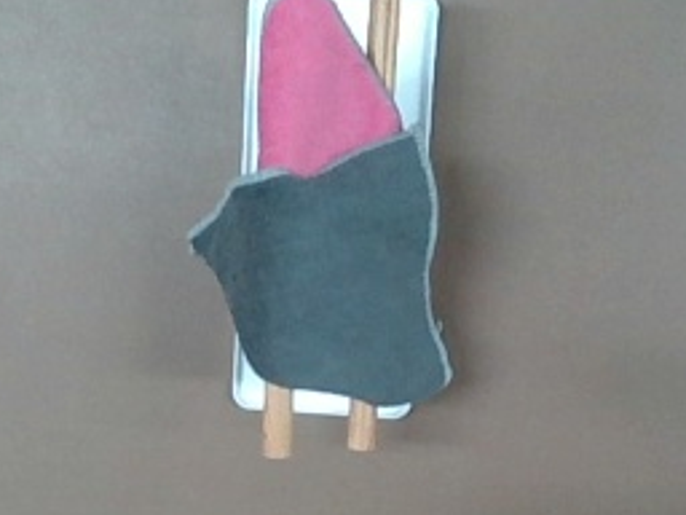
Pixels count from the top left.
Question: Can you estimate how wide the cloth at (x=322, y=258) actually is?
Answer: 10.0 cm

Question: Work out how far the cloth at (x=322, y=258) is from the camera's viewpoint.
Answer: 48.6 cm

